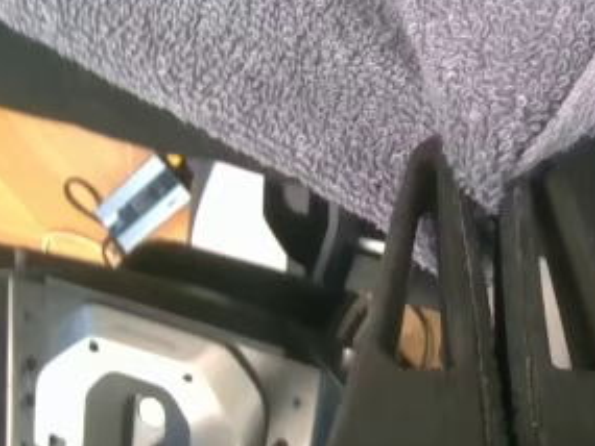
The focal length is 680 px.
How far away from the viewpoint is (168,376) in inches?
15.78

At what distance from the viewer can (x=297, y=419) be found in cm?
39.2

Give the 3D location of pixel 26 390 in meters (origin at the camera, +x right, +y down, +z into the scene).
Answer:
(-0.163, 0.102, 0.458)

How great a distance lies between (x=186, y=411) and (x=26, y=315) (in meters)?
0.119

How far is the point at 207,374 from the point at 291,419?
0.053m

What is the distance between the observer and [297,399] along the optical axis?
387 mm

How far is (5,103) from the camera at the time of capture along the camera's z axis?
376mm

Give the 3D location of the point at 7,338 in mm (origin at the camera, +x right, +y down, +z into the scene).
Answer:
(-172, 69, 453)

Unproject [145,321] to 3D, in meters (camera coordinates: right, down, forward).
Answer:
(-0.083, 0.055, 0.408)

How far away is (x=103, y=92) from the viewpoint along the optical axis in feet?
1.135

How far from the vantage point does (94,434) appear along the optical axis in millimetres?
436

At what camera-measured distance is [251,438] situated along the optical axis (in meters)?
0.397

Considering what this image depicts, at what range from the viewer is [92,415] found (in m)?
0.432

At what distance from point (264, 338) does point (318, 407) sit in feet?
0.160

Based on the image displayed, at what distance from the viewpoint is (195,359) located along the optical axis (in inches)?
15.52
